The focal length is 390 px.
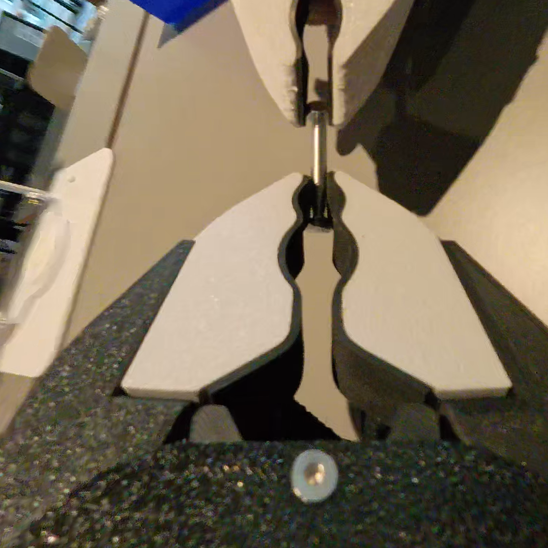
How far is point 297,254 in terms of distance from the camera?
105 mm

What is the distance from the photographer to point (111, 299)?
335 millimetres

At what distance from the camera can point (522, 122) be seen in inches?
5.41

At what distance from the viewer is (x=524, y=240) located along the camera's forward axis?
0.132 metres

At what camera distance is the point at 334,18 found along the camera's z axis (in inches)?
5.97

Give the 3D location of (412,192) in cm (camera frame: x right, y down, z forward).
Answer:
(6.3, -3.8, 16.7)

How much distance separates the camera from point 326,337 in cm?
18.5

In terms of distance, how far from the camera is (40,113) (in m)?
2.291

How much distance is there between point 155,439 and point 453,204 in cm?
13.8

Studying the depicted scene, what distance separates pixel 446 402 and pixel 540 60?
0.498 ft

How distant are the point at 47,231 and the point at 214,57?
10.47 inches

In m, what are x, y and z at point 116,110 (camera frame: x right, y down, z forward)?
(-0.178, -0.191, 0.446)

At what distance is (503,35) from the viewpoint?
0.148 metres

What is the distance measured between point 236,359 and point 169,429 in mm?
14

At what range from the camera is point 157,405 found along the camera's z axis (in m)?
0.069

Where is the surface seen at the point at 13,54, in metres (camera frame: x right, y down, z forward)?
(-1.431, -1.239, 2.176)

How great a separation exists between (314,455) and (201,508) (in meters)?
0.015
